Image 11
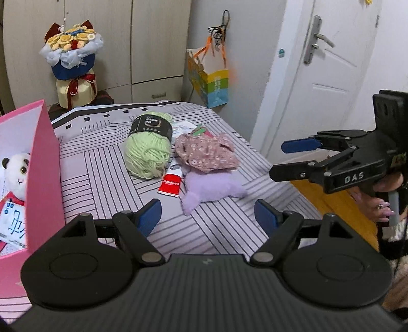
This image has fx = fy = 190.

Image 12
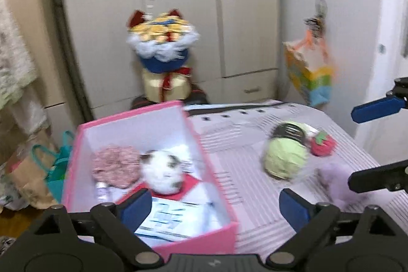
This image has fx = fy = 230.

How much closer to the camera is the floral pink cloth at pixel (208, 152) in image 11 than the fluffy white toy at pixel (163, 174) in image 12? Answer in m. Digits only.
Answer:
0.082
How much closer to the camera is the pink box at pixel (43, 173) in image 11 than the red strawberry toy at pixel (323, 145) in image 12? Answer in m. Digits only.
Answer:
0.270
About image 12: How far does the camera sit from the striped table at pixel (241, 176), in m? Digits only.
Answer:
0.427
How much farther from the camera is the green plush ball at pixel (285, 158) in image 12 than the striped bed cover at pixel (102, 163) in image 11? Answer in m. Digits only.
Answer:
0.073
